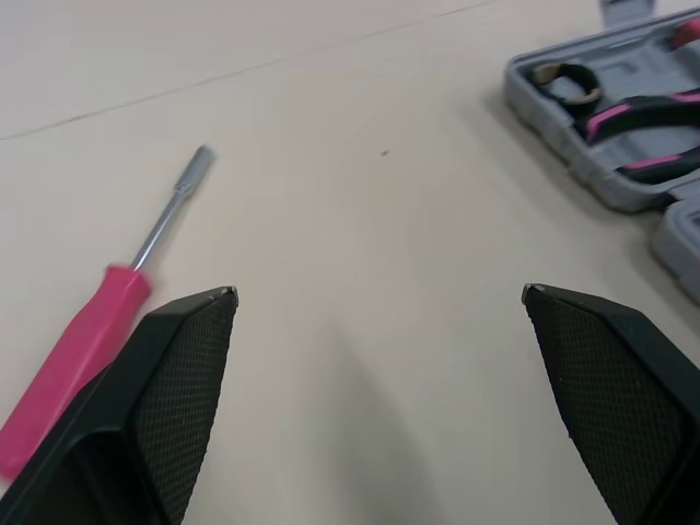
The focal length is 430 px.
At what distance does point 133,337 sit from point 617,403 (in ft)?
0.255

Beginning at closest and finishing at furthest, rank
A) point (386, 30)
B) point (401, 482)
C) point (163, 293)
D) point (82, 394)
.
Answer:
1. point (82, 394)
2. point (401, 482)
3. point (163, 293)
4. point (386, 30)

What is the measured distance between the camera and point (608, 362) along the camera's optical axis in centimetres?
7.0

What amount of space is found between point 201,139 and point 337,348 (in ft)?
0.503

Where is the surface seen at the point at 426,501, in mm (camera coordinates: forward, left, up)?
(143, -26, -81)

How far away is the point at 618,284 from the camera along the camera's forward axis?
18.4 centimetres

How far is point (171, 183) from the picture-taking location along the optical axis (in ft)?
0.761

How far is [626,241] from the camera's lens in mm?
197

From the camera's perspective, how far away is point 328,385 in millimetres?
169

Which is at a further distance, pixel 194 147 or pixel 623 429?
pixel 194 147

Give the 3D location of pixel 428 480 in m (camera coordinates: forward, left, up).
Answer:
(0.147, -0.027, -0.076)

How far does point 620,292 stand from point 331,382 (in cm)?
12.7

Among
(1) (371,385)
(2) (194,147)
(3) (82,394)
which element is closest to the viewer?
(3) (82,394)

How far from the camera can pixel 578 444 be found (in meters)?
0.080

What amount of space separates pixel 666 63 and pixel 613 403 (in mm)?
279

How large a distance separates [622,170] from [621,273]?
52 millimetres

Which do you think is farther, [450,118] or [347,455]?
[450,118]

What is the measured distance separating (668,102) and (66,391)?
31.1 centimetres

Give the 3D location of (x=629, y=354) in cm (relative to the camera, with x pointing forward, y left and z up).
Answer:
(6.5, -4.3, -1.4)

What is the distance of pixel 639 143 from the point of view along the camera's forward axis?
223 millimetres

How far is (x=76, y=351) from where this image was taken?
0.162 m

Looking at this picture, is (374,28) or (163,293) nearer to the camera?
(163,293)

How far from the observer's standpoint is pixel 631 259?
19.1 centimetres
